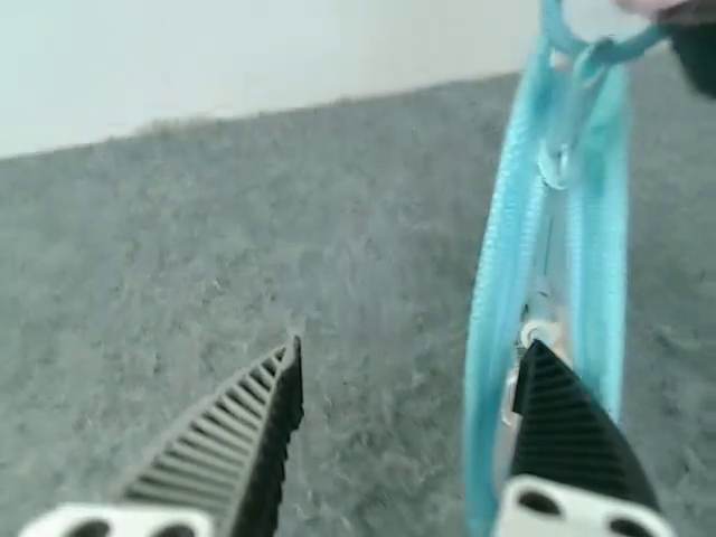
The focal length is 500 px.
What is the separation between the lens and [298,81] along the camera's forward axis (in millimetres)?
398

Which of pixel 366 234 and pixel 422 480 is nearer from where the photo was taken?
pixel 422 480

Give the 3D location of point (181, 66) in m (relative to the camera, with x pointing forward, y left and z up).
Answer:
(0.403, 0.138, 0.163)

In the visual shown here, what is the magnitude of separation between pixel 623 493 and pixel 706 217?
1.035 feet

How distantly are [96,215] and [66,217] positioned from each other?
19 millimetres

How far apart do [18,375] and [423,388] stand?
21.0 centimetres

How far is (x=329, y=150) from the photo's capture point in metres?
0.354

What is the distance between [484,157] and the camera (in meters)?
0.350

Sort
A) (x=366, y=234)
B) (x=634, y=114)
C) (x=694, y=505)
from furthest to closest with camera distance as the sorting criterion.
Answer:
1. (x=634, y=114)
2. (x=366, y=234)
3. (x=694, y=505)

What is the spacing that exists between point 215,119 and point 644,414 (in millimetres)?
330

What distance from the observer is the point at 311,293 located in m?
0.289

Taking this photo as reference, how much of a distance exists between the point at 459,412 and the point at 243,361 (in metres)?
0.114

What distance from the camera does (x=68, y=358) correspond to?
0.269m

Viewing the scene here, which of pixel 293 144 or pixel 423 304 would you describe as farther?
pixel 293 144

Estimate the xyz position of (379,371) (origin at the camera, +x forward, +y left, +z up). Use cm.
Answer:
(26.4, -1.3, -5.2)

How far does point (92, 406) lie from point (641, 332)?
0.291 meters

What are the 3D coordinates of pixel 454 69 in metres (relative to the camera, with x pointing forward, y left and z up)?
(0.403, -0.079, 0.161)

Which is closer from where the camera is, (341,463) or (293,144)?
(341,463)

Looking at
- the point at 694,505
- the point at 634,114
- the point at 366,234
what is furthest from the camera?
the point at 634,114

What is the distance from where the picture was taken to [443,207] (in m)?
0.325

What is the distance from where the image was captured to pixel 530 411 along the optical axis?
0.095m

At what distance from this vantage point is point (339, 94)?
0.388 m

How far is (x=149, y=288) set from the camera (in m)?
0.292
